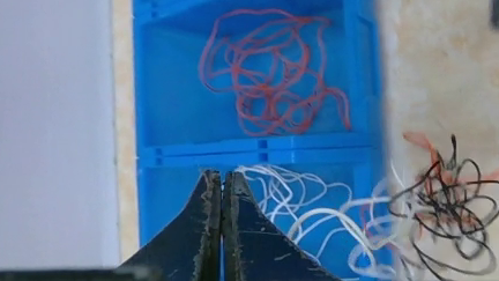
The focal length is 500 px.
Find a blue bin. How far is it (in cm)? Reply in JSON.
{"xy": [186, 120], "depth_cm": 57.0}
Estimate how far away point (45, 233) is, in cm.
69.9
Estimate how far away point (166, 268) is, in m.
0.080
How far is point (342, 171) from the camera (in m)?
0.483
